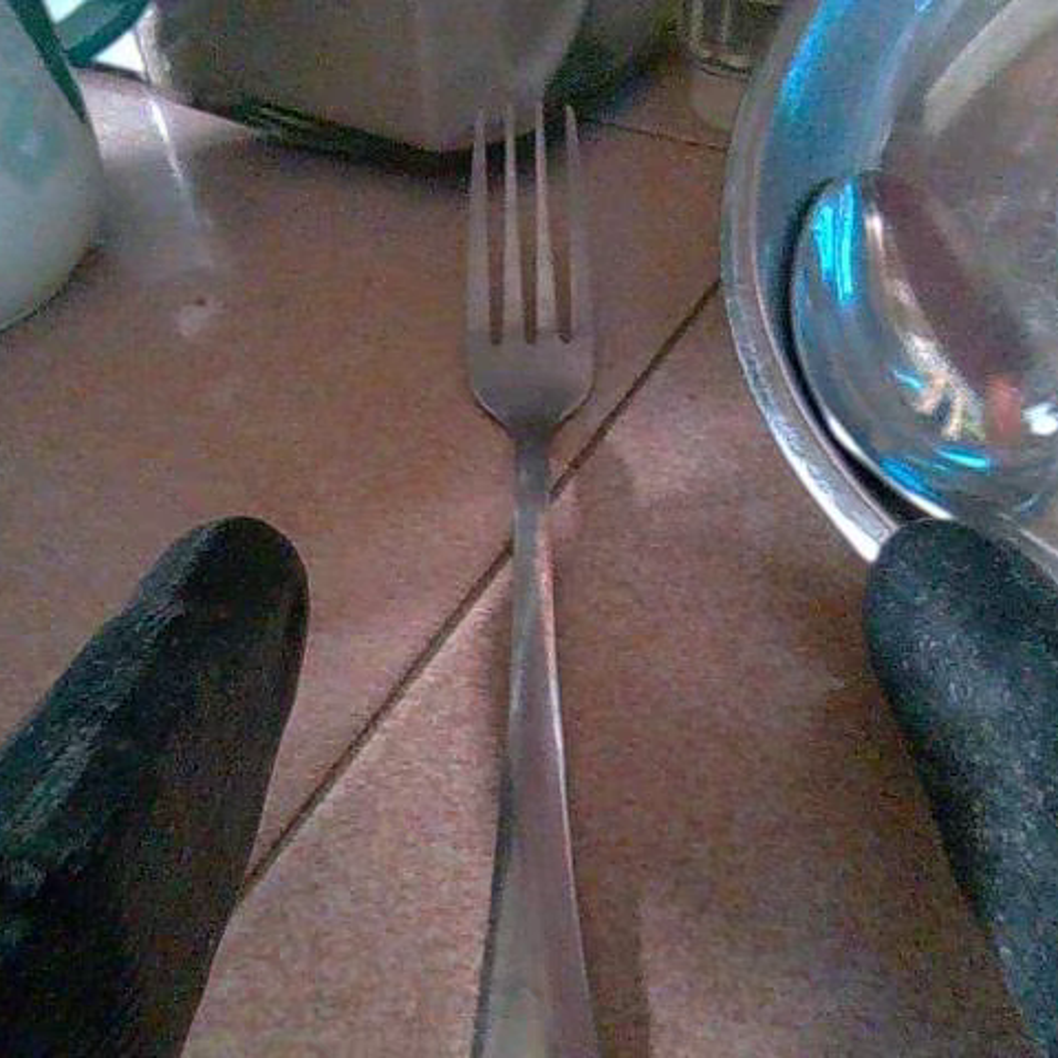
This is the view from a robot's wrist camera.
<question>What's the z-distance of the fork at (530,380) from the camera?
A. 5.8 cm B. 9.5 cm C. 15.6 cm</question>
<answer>C</answer>
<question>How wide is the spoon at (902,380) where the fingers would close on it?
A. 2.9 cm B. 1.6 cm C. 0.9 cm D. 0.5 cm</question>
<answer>A</answer>
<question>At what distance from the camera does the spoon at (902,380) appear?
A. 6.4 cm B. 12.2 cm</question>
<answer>B</answer>
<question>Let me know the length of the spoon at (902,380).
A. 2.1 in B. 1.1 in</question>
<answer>A</answer>
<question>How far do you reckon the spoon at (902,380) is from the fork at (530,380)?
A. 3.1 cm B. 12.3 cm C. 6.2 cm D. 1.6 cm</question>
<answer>C</answer>
